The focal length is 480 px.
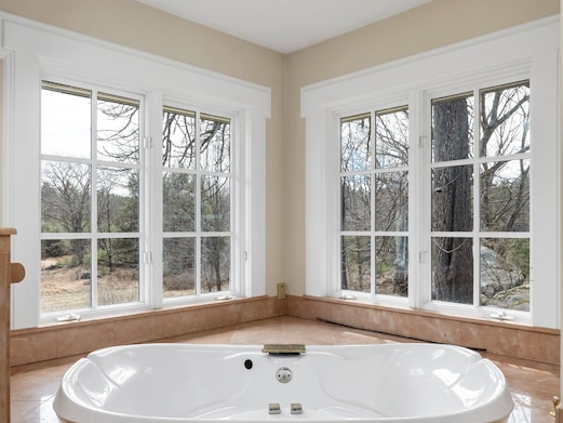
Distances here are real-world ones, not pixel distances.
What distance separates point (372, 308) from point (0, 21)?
2.49 m

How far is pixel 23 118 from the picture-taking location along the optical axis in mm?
2290

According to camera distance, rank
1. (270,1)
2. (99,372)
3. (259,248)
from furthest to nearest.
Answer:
(259,248)
(270,1)
(99,372)

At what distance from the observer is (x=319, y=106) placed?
130 inches

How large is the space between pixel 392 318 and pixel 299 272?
2.73 feet

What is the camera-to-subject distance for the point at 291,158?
352 centimetres

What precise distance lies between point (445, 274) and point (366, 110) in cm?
118

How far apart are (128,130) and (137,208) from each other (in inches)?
18.0

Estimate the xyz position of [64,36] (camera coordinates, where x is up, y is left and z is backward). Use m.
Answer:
(0.88, 1.09, -2.42)

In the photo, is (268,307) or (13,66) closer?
(13,66)

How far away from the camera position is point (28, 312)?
7.54 ft

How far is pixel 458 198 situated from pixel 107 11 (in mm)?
2190

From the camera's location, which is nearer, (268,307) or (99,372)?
(99,372)

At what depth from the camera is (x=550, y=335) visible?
2.25 meters

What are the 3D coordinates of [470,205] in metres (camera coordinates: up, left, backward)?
(0.04, -1.05, -2.64)

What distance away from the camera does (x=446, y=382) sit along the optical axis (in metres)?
2.18

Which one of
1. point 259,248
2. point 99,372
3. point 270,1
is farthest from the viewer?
point 259,248

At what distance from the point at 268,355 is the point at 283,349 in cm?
8

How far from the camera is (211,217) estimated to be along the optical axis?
3.21 m

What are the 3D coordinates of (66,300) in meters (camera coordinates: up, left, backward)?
(-0.47, 1.14, -2.53)

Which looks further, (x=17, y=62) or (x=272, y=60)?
(x=272, y=60)

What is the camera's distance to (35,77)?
2.33 meters

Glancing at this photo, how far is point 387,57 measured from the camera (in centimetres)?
293
